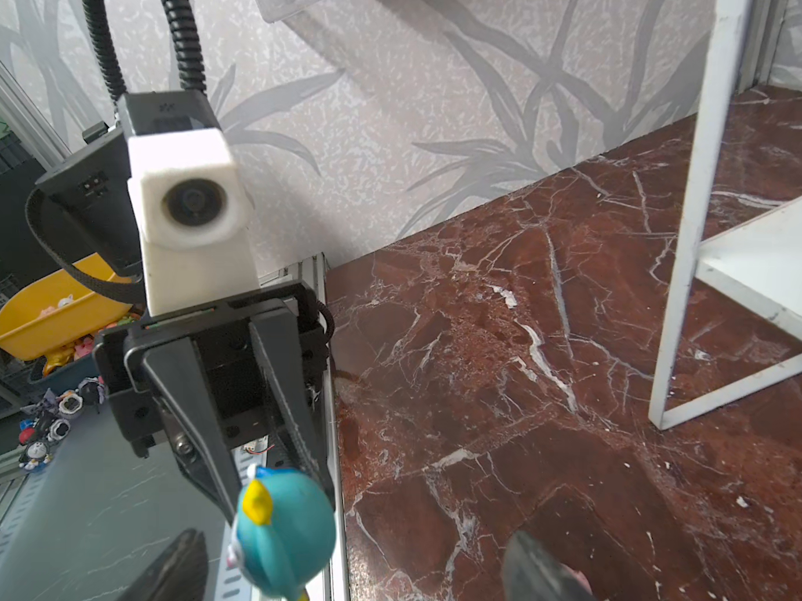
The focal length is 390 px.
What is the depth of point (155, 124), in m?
0.128
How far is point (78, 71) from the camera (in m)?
0.546
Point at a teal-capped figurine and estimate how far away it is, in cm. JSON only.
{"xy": [284, 527], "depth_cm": 9.8}
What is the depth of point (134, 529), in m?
0.452
